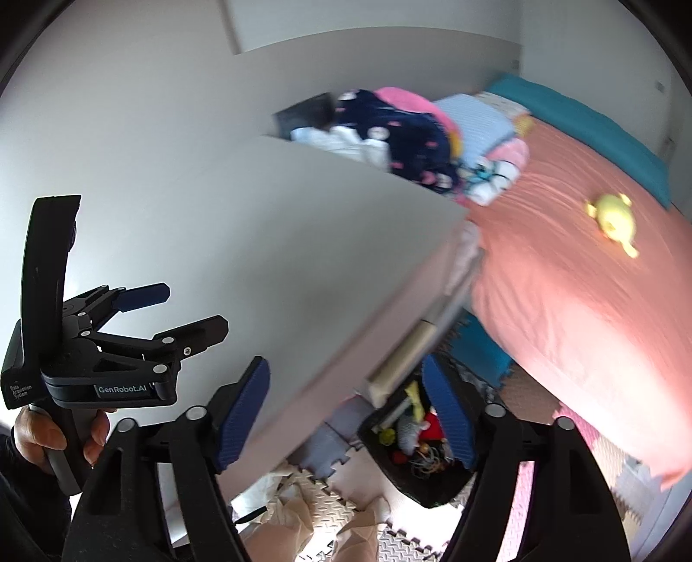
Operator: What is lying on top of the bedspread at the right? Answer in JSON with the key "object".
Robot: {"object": "yellow plush toy"}
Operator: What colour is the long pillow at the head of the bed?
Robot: The long pillow is teal.
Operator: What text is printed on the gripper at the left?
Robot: It is marked "GenRobot.AI".
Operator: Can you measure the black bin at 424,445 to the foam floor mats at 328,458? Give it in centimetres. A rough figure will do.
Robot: 34
